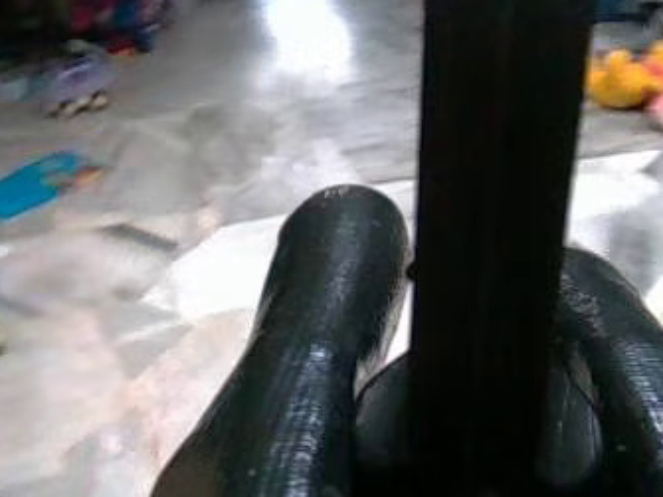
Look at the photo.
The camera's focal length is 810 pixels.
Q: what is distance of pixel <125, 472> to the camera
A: roughly 1136 millimetres
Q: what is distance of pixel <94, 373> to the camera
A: roughly 1327 millimetres
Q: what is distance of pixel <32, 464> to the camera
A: roughly 1167 millimetres
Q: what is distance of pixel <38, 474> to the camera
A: roughly 1147 millimetres
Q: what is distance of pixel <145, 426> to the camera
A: roughly 1211 millimetres
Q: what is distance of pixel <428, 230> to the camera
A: roughly 60 millimetres
